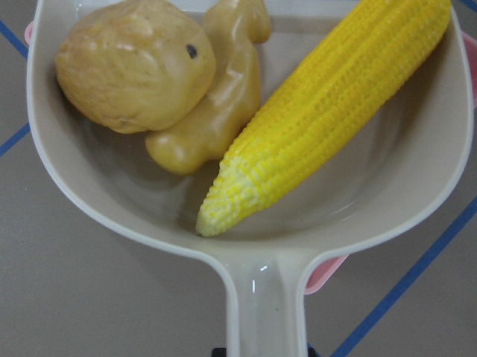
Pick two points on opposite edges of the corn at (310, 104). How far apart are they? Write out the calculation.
Physical size: about 4.4 cm
Edges: (285, 80), (348, 140)
Size in the image = sqrt((348 - 285)^2 + (140 - 80)^2) = 87 px
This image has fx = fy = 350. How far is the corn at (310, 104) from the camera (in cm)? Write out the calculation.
Distance = focal length * physical size / size in the image = 350 * 4.4 / 87 = 17.7 cm
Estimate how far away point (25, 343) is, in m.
0.342
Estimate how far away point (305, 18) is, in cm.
21.8
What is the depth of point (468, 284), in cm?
32.8
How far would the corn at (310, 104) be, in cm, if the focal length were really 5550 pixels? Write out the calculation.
Distance = focal length * physical size / size in the image = 5550 * 4.4 / 87 = 280.7 cm
